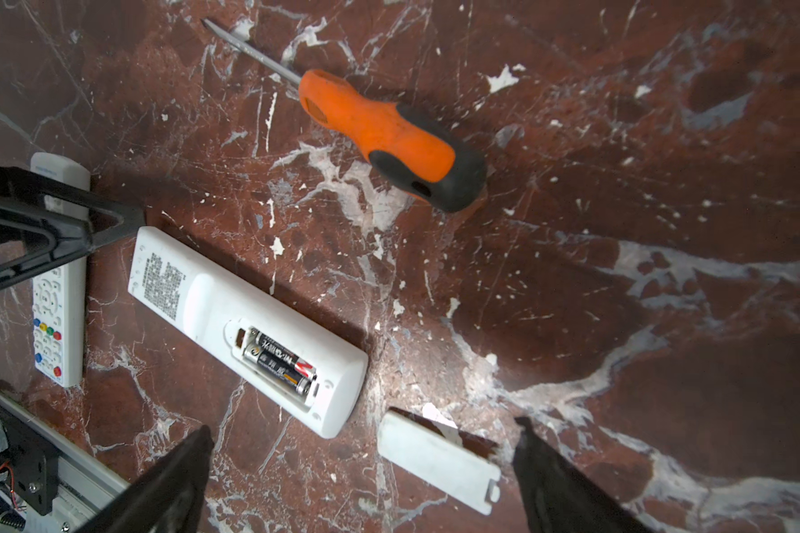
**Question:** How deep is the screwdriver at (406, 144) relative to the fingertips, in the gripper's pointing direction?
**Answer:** Close to 7.0 centimetres.

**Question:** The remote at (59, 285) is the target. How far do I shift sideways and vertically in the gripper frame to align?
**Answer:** It's 24.0 centimetres left and 3.2 centimetres down in the gripper's frame.

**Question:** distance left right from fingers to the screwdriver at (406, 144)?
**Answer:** Just about 2.1 centimetres right.

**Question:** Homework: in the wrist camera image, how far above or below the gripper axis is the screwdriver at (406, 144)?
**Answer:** Move 7.5 centimetres up.

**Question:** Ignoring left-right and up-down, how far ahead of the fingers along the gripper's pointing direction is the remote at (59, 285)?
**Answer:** 15.7 centimetres along the approach axis.

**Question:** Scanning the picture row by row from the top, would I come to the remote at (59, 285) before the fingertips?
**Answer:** Yes.

